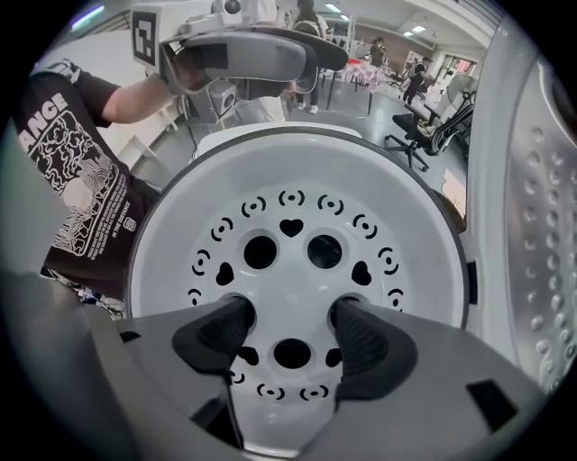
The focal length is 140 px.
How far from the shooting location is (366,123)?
1630 millimetres

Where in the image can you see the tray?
(288, 262)

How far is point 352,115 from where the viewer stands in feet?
5.630

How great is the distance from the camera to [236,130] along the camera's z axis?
0.454m

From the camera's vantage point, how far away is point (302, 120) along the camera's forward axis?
1.746 metres

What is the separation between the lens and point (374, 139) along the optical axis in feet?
4.881
